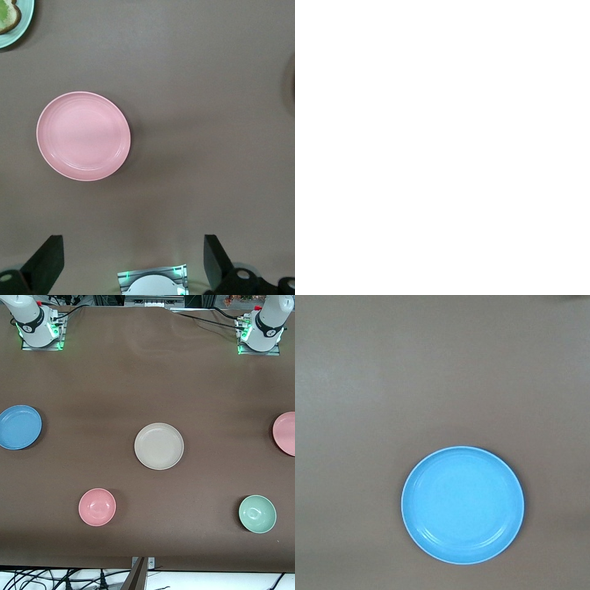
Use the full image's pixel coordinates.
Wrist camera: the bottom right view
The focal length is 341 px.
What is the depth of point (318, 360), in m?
0.53
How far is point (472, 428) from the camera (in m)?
0.55
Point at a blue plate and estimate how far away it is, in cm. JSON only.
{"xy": [462, 505], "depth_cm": 56.6}
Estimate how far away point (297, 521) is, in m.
0.59
